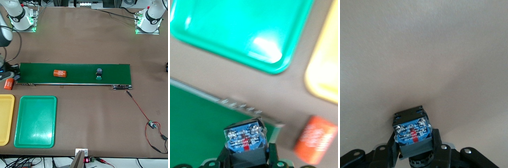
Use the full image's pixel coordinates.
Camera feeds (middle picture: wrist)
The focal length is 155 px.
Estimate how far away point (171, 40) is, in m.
0.330
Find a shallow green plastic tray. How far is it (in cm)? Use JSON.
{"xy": [249, 33], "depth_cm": 30.7}
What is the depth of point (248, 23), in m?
0.306
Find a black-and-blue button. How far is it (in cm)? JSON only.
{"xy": [245, 143], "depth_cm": 14.1}
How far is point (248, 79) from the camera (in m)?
0.318
